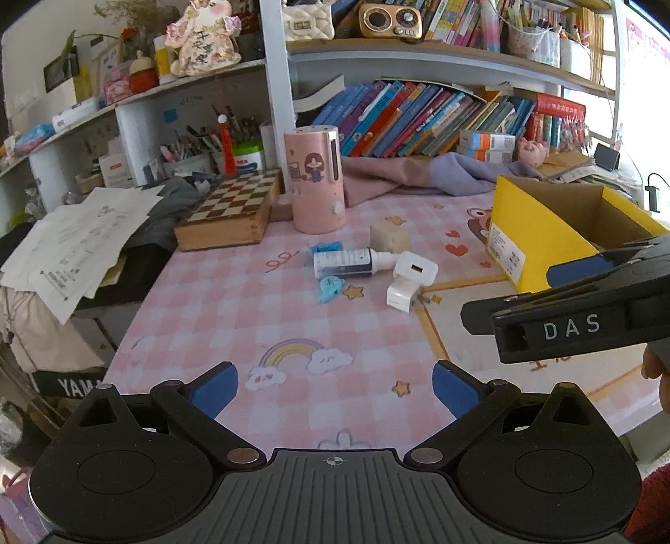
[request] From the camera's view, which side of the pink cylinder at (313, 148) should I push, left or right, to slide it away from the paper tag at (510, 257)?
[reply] Right.
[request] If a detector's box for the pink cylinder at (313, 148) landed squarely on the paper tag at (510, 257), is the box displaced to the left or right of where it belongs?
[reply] Right.
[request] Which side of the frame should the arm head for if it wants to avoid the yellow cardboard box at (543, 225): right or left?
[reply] Left.
